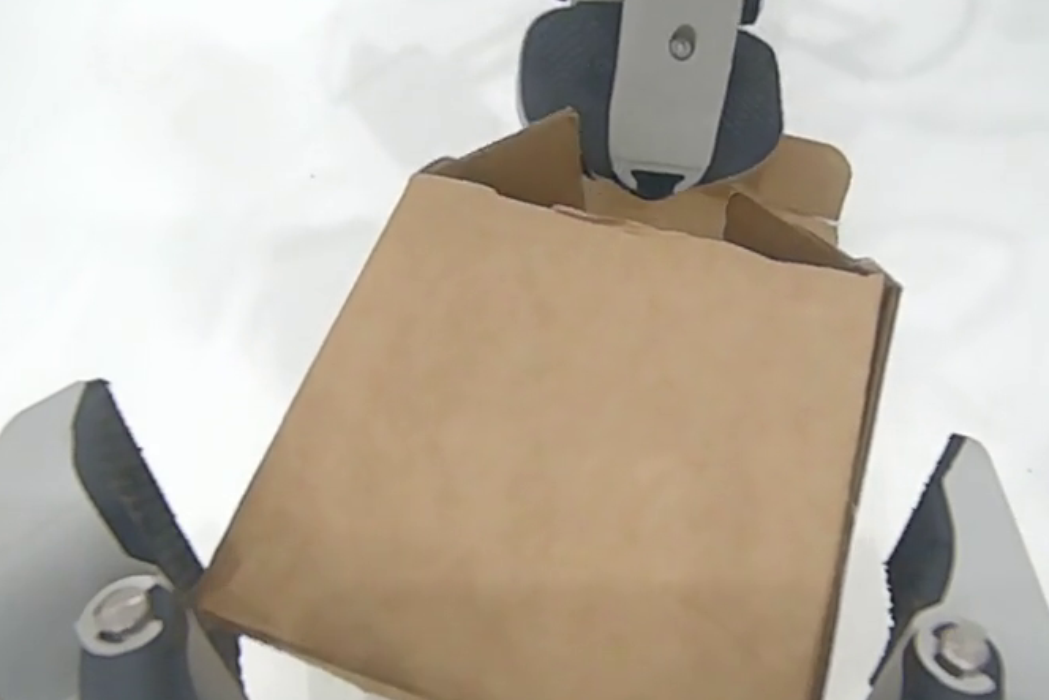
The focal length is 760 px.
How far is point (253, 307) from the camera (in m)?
0.221
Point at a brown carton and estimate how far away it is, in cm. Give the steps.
Pixel: (569, 509)
Edge pixels: (326, 341), (842, 569)
Size in the image = √((842 − 326)² + (569 − 341)²) = 564 px
True size ≈ 7.9 cm
Depth = focal length × true size ÷ size in the image = 760 × 7.9 ÷ 564 = 10.6 cm
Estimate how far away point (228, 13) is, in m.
0.284
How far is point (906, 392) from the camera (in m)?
0.195
